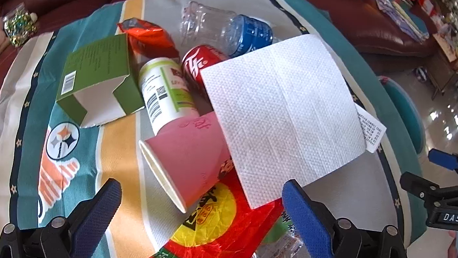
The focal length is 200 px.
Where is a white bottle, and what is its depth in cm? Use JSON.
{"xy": [164, 91], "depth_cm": 19.4}
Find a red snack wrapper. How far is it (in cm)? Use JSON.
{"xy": [206, 246], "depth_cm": 13.0}
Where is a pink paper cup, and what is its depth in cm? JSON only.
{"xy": [186, 156], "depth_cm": 14.6}
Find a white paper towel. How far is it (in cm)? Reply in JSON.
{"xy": [281, 117], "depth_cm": 16.4}
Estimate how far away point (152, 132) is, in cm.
22.8
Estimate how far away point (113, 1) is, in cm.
58.7
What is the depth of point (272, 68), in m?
0.173
